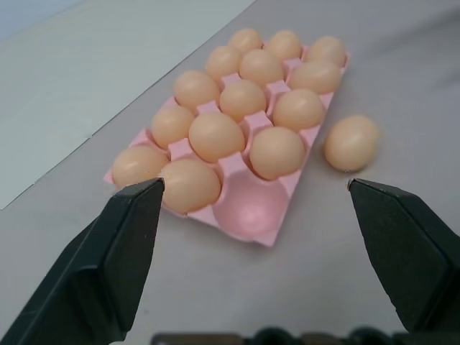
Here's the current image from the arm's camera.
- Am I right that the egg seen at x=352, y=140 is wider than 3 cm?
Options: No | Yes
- Yes
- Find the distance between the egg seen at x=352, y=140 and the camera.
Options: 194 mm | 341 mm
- 194 mm
